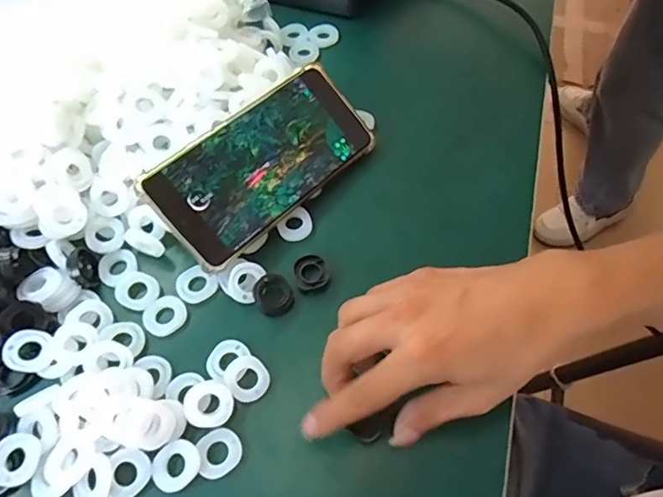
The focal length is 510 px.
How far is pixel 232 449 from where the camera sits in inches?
11.73

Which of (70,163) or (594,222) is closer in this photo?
(70,163)

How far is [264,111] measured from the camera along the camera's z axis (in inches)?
14.46

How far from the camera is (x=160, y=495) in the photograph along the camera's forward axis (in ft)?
0.940

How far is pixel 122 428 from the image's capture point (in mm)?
288

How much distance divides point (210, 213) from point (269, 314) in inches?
3.05

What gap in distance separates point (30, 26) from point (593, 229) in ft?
3.537

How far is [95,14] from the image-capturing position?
0.409 meters

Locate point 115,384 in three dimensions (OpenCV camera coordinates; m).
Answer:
(-0.126, 0.079, 0.303)

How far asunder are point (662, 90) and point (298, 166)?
829 mm

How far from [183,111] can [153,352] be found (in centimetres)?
17.4

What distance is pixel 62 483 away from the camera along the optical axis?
0.286 m

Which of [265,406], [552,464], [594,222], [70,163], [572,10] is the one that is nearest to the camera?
[265,406]

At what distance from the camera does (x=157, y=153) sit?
37.6 cm

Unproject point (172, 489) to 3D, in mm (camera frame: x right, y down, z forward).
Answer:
(-88, 134, 287)

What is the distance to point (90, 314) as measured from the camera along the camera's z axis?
1.100 ft

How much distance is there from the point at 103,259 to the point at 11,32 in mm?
193

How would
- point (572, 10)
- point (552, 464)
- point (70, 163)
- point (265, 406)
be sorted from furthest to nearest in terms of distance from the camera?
point (572, 10) > point (552, 464) > point (70, 163) > point (265, 406)

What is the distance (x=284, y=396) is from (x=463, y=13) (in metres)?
0.387

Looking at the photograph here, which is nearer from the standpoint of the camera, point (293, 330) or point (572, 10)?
point (293, 330)

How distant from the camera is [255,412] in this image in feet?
1.010

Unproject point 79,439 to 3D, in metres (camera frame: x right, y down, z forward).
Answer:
(-0.140, 0.107, 0.290)

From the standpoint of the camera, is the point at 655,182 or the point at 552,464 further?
the point at 655,182
